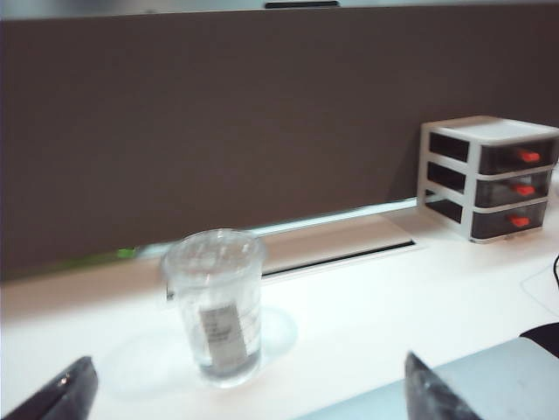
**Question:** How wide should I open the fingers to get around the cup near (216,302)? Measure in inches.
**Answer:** Somewhere near 2.9 inches.

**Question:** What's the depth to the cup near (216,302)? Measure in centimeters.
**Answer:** Estimated at 33.1 centimeters.

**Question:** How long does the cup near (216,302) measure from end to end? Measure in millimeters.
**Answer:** That's around 134 millimeters.

